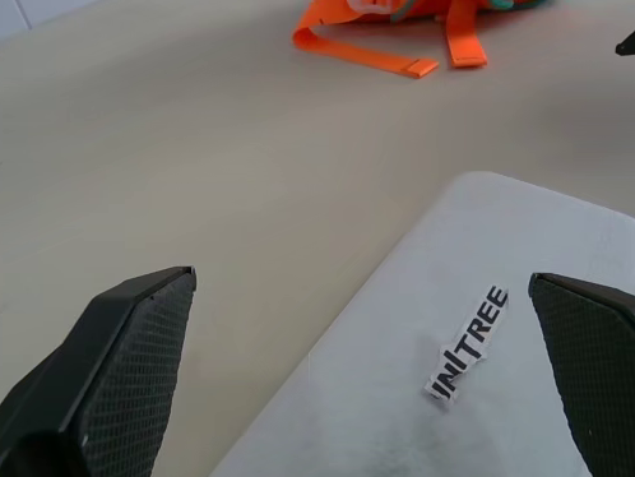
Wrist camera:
how far past the spot at pixel (481, 357) is the spot at pixel (399, 246), depth-wise About 4.4 cm
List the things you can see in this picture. Two black gripper fingers, a UNITREE label, a white board or sheet, an orange item with straps, a beige surface
What's the distance from my viewpoint to the point at (457, 381)? About 13.2 cm
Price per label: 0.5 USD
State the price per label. 0.5 USD
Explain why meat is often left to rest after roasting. Resting lets the juices settle back into the meat, so less runs out when it is cut.
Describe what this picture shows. Two black textured gripper fingers are over a white board or sheet with a small UNITREE label on it, on a beige surface with a bright orange strapped item at the top.
